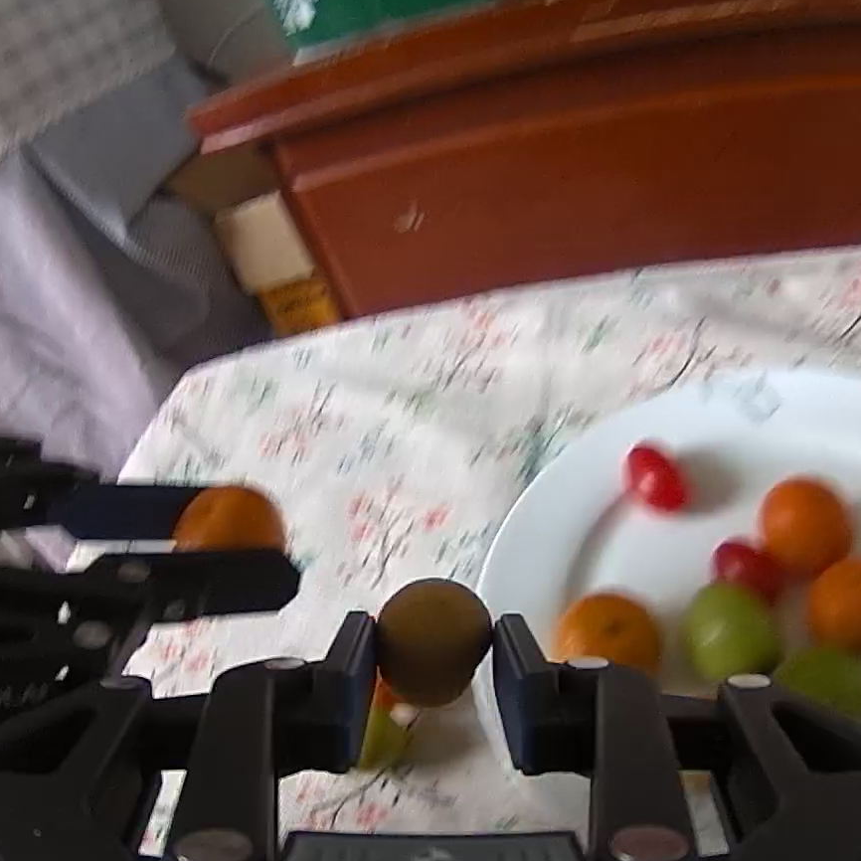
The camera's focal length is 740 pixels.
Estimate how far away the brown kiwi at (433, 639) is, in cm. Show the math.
Physical span ~ 2.6 cm
Edge pixels: (433, 579), (433, 707)
Span in the image = 707 - 579 = 128 px
Distance from the camera = focal length * physical span / span in the image = 740 * 2.6 / 128 = 15.0 cm
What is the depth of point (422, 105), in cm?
32.5
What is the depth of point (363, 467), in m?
0.35
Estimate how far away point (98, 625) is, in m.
0.13
